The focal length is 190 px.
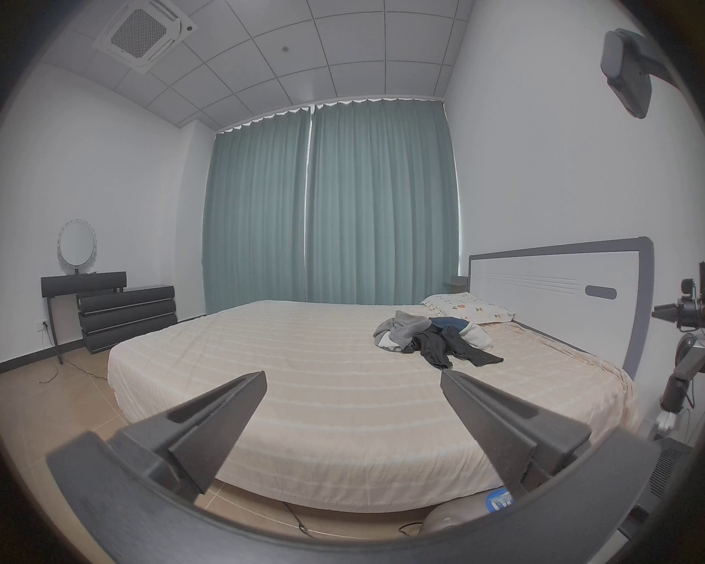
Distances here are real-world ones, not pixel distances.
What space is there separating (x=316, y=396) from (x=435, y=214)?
202.5 centimetres

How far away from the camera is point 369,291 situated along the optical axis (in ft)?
6.656

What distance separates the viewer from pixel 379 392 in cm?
47.3

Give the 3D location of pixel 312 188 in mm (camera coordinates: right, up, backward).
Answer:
(-449, 1064, -2024)

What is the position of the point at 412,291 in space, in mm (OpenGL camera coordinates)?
(647, -104, -1980)

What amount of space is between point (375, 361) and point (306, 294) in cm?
159.3

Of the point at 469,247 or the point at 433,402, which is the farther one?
the point at 469,247

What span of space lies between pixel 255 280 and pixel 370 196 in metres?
1.682

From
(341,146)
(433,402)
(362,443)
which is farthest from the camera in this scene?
(341,146)

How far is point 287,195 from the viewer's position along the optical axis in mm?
2068

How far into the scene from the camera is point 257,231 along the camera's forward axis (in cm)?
215.0

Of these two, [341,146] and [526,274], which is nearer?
[526,274]

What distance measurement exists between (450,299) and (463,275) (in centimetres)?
62.0

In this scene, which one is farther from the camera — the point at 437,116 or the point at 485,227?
the point at 437,116

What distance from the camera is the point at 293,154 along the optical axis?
202.0cm

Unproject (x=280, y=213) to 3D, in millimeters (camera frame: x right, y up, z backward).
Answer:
(-840, 808, -2095)

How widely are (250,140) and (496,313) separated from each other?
10.979 ft

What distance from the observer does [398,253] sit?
6.447 feet

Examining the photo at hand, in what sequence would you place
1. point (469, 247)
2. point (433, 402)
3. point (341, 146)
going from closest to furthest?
point (433, 402), point (469, 247), point (341, 146)

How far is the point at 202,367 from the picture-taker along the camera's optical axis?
51.4 centimetres

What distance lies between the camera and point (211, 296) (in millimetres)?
2318

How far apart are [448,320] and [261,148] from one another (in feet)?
9.374

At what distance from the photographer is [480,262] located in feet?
4.495
